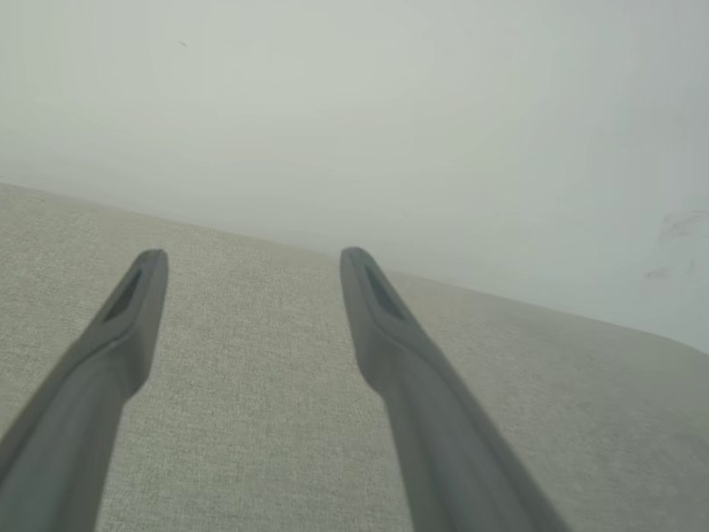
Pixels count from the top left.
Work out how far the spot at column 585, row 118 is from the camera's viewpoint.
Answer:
About 67.3 cm
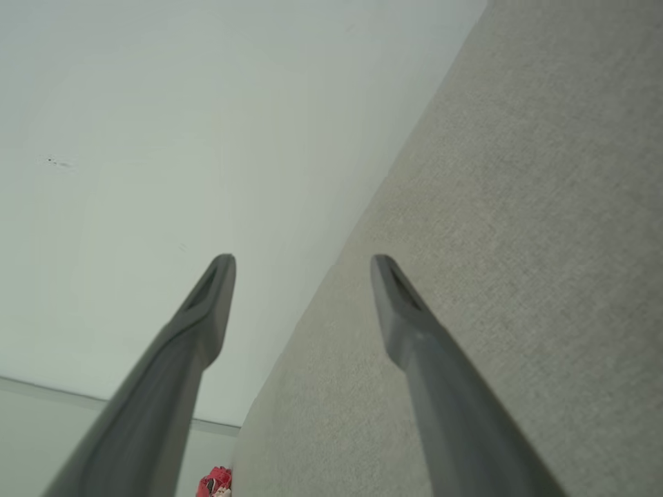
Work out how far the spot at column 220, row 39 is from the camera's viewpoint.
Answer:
About 50.0 cm
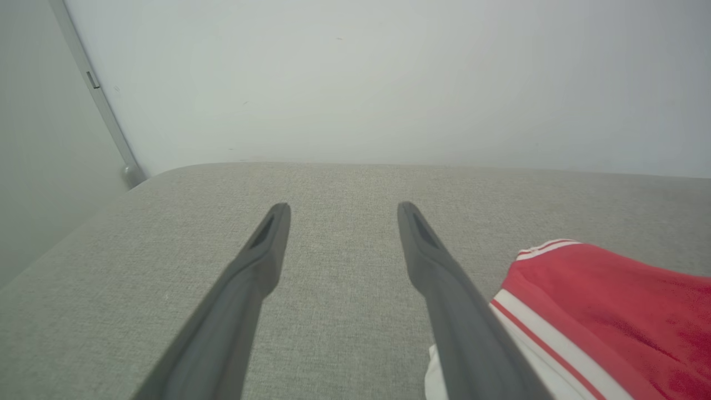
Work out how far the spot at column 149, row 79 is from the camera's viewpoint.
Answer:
About 56.9 cm
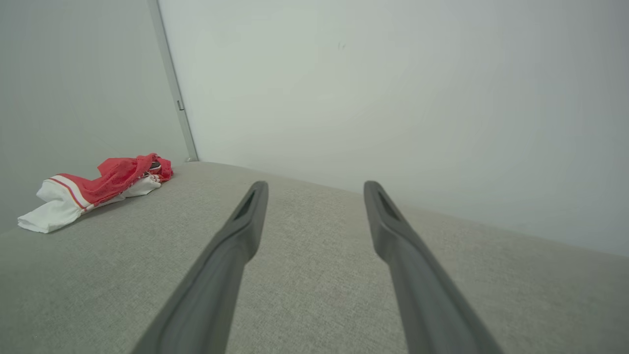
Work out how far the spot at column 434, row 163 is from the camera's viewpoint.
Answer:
About 51.1 cm
